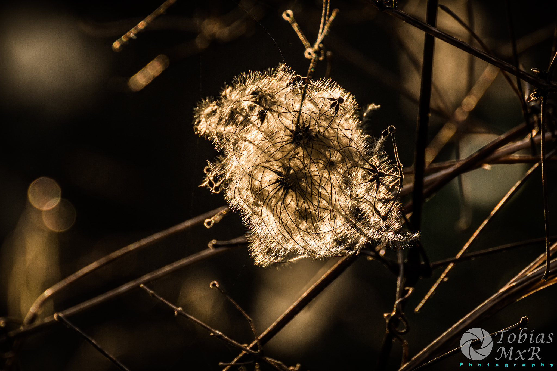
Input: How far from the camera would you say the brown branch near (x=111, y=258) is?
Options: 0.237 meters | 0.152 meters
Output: 0.152 meters
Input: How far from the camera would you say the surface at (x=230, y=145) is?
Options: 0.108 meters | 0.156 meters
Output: 0.108 meters
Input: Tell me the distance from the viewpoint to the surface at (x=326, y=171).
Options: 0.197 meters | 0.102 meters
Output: 0.102 meters
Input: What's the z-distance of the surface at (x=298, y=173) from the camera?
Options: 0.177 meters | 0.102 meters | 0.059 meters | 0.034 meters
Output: 0.102 meters
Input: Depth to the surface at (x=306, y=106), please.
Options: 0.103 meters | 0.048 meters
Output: 0.103 meters
